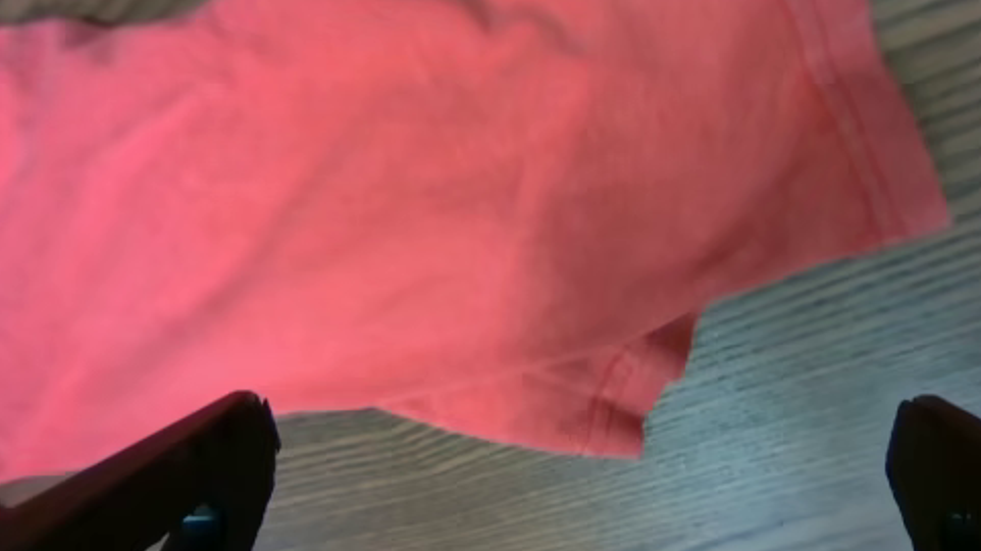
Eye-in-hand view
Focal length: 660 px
Can you tell me the distance from the gripper's fingers to the fabric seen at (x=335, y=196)?
16.1 centimeters
